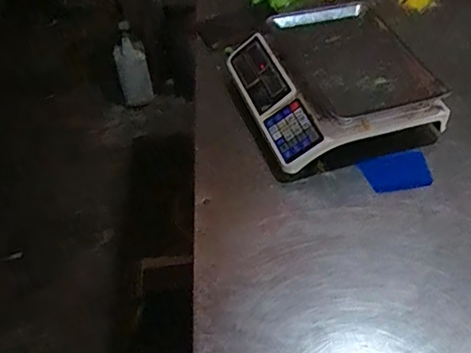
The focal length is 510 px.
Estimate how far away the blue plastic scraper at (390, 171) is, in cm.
91.1
